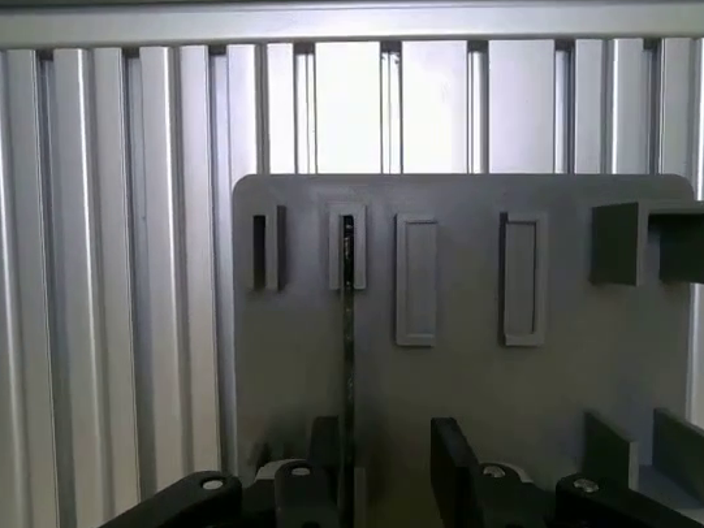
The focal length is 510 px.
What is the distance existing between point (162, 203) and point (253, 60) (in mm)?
78

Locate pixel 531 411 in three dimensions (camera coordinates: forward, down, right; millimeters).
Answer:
(233, 67, 82)

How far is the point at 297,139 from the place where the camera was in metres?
0.24

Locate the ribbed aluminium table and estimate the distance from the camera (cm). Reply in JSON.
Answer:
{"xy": [89, 284], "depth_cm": 23.8}

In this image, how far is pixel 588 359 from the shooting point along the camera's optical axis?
232 mm

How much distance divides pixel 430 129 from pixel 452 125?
0.034ft

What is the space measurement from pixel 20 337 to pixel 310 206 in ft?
0.50

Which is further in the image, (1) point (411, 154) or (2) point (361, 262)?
(1) point (411, 154)

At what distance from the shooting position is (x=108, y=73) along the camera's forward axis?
23.5cm

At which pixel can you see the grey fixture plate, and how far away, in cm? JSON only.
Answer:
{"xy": [556, 388], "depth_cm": 23.2}

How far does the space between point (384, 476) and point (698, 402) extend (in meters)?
0.15

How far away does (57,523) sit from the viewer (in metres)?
0.24

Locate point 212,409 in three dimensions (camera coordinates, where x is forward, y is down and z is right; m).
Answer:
(0.241, 0.069, -0.066)

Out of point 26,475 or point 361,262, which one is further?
point 26,475

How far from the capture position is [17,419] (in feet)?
0.79

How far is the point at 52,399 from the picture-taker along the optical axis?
0.24 meters

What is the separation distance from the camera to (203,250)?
0.783 ft

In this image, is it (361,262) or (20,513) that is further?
(20,513)

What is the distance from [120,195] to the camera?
0.24 metres
